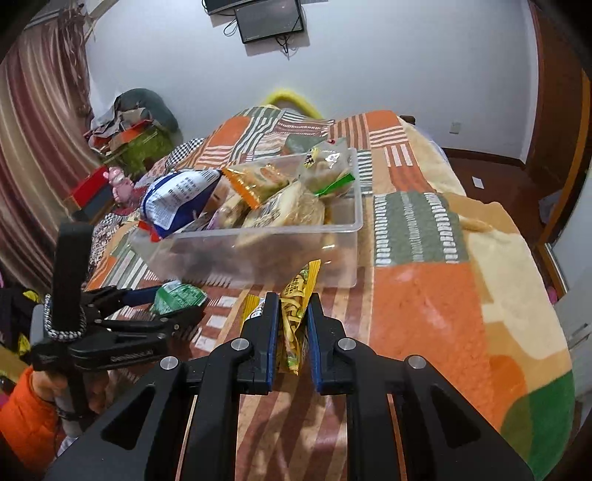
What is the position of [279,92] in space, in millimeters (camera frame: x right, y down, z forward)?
(-59, -1017, 1268)

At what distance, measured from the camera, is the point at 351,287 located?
0.192m

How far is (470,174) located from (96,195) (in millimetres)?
2270

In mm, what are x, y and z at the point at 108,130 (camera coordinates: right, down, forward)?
(-1388, -896, 1180)

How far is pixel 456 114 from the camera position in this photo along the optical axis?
3.612 feet

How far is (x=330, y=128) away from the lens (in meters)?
0.611

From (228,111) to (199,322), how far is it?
5.329ft

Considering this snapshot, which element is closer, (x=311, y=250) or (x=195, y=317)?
(x=311, y=250)

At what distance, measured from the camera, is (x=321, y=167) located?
0.202m

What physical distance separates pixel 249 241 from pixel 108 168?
3.971ft

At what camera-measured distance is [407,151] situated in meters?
0.429

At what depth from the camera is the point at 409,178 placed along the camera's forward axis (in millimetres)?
348

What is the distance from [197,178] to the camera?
0.207 m

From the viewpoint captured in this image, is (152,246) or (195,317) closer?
(195,317)

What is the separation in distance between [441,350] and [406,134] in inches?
20.69

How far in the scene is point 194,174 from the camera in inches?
8.18

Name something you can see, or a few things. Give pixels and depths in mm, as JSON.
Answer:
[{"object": "bin", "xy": [258, 236], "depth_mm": 170}, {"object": "yellow packet", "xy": [296, 296], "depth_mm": 116}]

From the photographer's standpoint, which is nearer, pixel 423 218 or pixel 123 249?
pixel 423 218
